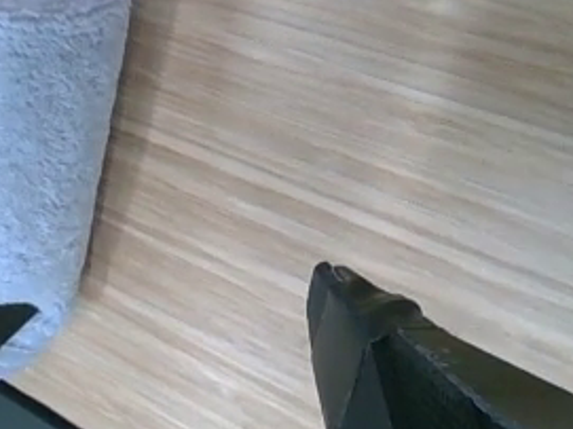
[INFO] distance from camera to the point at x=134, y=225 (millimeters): 248
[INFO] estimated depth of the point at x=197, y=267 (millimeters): 243
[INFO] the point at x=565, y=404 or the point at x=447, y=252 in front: point at x=565, y=404
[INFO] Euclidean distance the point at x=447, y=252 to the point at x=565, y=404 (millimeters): 115
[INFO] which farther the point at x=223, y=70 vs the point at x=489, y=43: point at x=223, y=70
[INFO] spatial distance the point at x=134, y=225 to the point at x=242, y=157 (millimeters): 48
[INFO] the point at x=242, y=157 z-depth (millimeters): 220
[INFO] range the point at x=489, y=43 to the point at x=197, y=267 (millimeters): 106
